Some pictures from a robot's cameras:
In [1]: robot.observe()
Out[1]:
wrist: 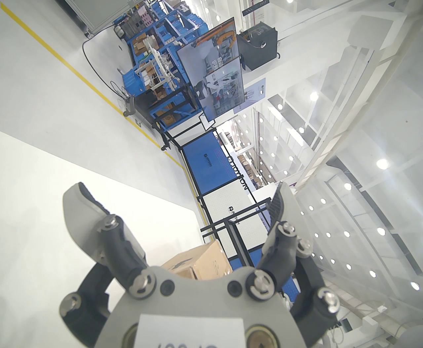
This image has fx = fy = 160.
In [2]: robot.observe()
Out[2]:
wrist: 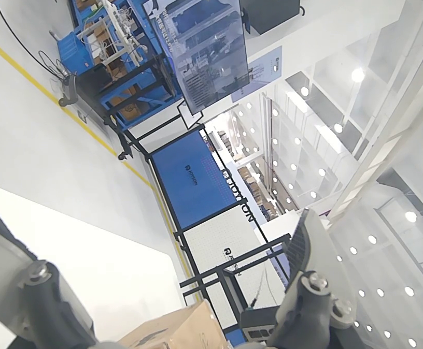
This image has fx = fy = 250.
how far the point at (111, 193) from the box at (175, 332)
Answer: 2.16 m
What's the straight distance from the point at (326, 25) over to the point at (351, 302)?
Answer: 4.17 m
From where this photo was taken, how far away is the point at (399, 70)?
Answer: 3.96 m
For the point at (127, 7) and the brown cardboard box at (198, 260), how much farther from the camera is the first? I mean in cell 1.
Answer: 1.77 m
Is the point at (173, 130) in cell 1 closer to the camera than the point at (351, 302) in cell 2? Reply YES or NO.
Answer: NO
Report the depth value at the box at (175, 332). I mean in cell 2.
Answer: 0.31 m
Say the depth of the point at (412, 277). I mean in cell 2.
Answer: 4.74 m
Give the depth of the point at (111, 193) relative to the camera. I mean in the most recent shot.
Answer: 2.28 m
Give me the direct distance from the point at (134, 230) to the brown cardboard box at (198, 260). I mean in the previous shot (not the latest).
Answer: 0.20 m
